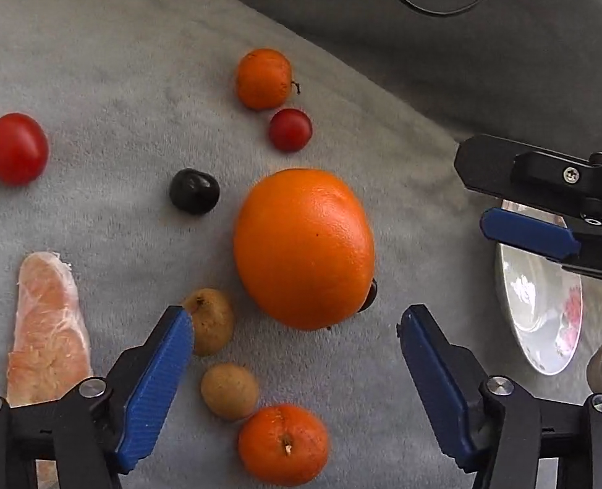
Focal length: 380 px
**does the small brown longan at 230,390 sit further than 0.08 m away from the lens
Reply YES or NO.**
YES

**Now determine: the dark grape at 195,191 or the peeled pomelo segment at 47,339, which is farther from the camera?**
The dark grape, I'd say.

